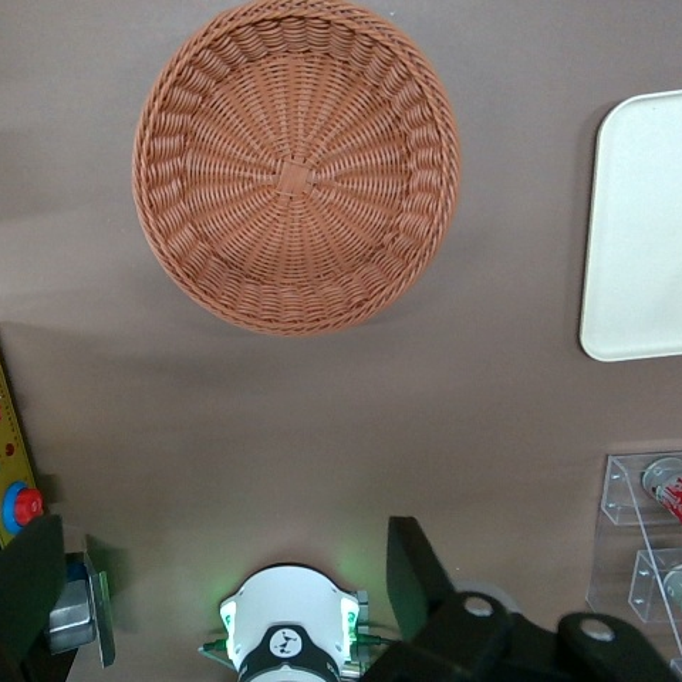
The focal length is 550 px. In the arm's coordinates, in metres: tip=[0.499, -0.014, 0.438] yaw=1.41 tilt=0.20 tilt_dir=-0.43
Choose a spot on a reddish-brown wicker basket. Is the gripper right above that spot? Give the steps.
Reddish-brown wicker basket: at (297, 155)
Spot straight below the gripper: (277, 254)
Error right in the picture ≈ 0.019 m
Error up in the picture ≈ 0.095 m
Picture right, in the arm's axes = (cos(yaw), sin(yaw)) = (cos(1.41), sin(1.41)) = (0.160, 0.987)
Picture up, in the arm's axes = (-sin(yaw), cos(yaw)) = (-0.987, 0.160)
Move = error right · picture right + error up · picture up = 0.019 · (0.160, 0.987) + 0.095 · (-0.987, 0.160) = (-0.091, 0.034) m
Target = tip + move = (0.499, -0.014) + (-0.091, 0.034) = (0.408, 0.020) m
Distance to move = √((-0.091)² + 0.034²) = 0.097 m
Lined up (within 0.02 m)? 0.097 ≥ 0.02, so no
